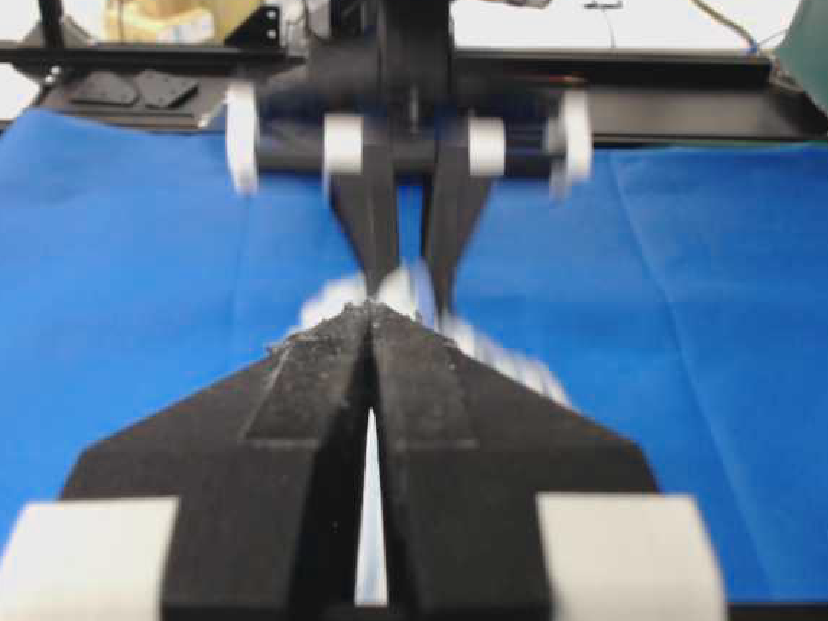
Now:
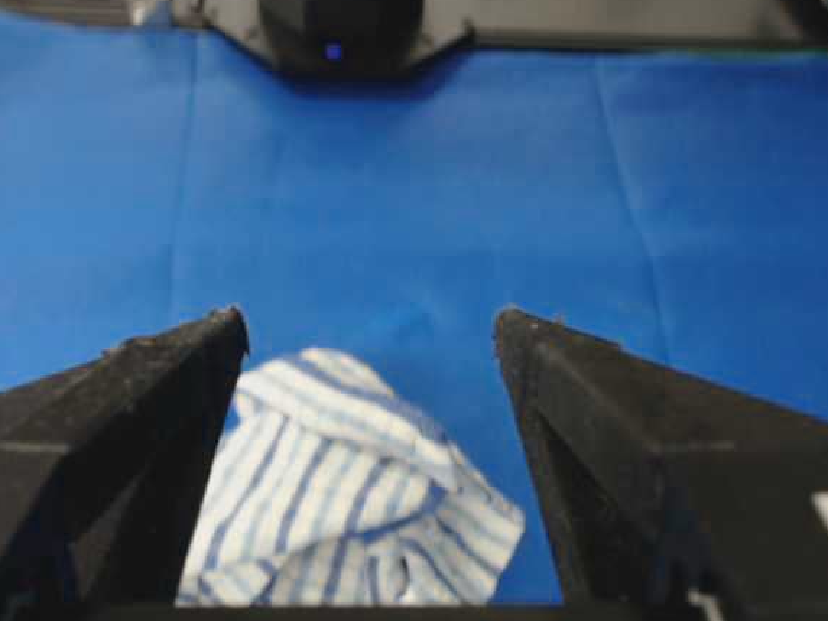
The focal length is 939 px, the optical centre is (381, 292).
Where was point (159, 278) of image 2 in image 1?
[223, 323]
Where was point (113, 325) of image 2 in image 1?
[181, 361]
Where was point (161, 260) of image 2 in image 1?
[224, 310]
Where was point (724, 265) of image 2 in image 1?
[738, 311]
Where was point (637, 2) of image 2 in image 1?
[647, 111]
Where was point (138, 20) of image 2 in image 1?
[203, 125]
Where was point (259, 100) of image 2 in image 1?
[310, 187]
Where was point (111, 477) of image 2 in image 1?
on the gripper
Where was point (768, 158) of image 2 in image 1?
[773, 227]
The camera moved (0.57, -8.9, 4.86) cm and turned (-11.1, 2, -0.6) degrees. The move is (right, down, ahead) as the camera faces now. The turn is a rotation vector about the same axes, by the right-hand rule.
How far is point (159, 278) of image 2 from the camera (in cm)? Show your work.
Same point in image 1: (223, 323)
Lens distortion: small
Corrected for the turn = (223, 323) rotated by (11.1, -2, 0.6) degrees = (187, 137)
Disparity in y = 137 − 278 = -141 px
Pixels from centre = 137 − 292 = -155 px
Depth = (focal length × move down − pixels from centre × move ahead) / disparity = (939 × (-8.9) − (-155) × 4.86) / (-141) = (-8357.1 − (-753.3)) / (-141) = -7603.8 / (-141) = 53.9 cm
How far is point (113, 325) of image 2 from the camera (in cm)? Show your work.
Same point in image 1: (181, 361)
Lens distortion: small
Corrected for the turn = (181, 361) rotated by (11.1, -2, 0.6) degrees = (146, 176)
Disparity in y = 176 − 325 = -149 px
Pixels from centre = 176 − 292 = -116 px
Depth = (focal length × move down − pixels from centre × move ahead) / disparity = (939 × (-8.9) − (-116) × 4.86) / (-149) = (-8357.1 − (-563.76)) / (-149) = -7793.34 / (-149) = 52.3 cm
